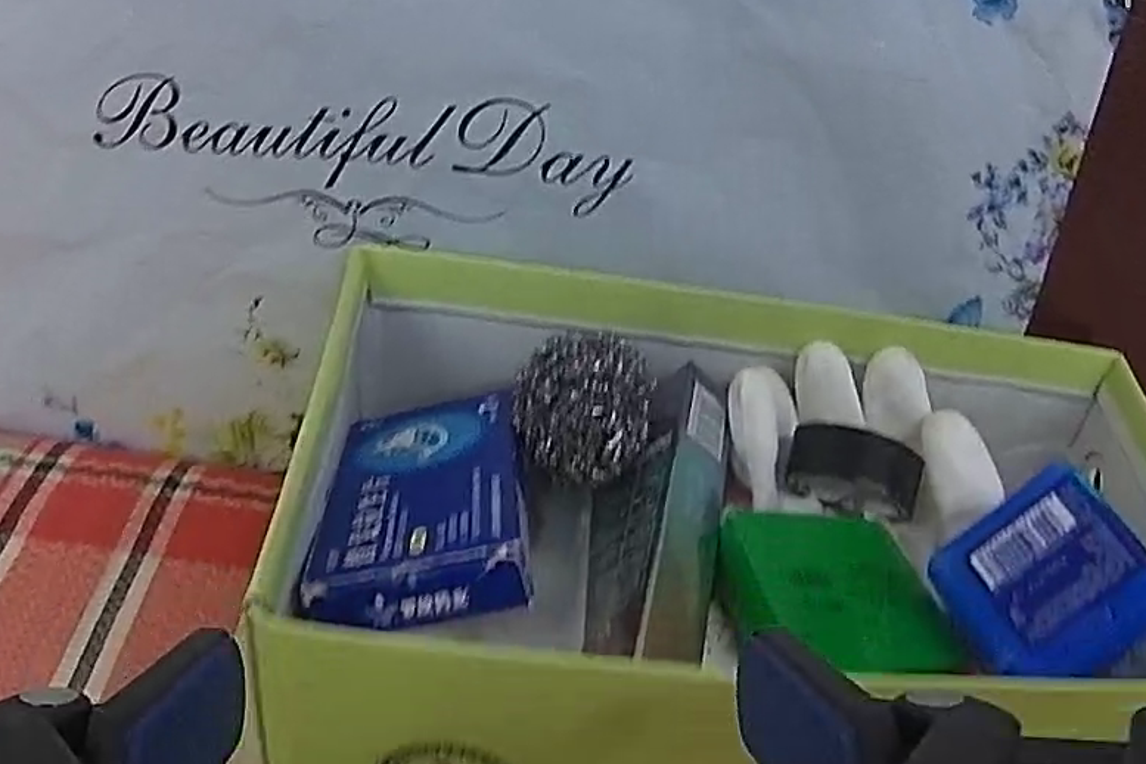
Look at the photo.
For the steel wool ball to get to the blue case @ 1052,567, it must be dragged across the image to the right.
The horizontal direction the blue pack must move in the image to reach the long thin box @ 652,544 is right.
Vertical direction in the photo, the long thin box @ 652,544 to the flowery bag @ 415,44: up.
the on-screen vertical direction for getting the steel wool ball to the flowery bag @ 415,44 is up
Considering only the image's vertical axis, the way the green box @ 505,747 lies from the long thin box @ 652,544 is down.
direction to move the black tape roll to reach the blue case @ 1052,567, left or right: right
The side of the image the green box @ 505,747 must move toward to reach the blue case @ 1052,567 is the right.
